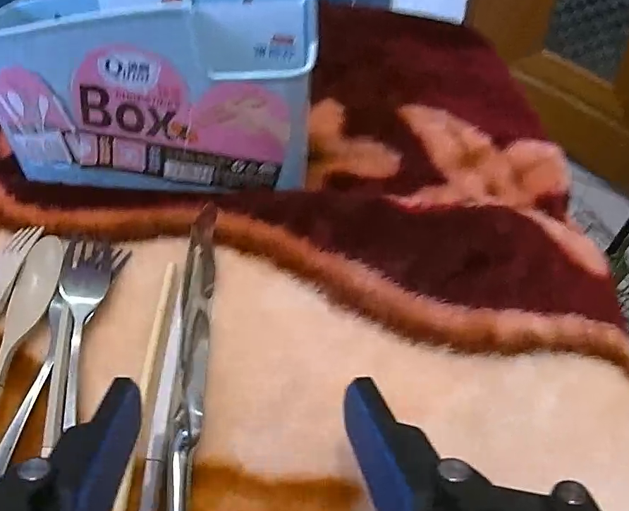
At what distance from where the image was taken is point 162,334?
0.17 m

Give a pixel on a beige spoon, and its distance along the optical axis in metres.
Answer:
[27,301], 0.168 metres

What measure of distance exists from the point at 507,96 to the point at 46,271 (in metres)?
0.35

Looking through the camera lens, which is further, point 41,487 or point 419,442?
point 419,442

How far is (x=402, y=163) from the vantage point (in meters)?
0.27

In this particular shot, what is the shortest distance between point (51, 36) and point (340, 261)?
175 mm

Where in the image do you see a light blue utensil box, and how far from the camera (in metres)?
[161, 82], 0.179 metres

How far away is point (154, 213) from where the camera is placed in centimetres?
21.5

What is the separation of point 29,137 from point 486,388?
0.27 meters

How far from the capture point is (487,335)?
0.18 m

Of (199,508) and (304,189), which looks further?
(304,189)

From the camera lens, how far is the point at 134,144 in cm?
20.6

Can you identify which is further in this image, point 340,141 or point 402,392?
point 340,141

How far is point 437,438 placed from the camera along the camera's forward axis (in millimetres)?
152

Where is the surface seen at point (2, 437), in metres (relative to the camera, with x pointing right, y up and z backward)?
(-0.127, -0.076, -0.133)

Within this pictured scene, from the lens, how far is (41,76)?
6.78 inches

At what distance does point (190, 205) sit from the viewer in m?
0.22

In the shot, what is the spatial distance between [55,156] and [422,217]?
21.1 centimetres

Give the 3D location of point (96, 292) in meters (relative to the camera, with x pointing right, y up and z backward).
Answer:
(-0.096, -0.016, -0.174)

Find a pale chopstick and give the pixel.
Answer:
(154, 350)

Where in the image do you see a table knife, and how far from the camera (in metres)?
(192, 350), 0.162 metres
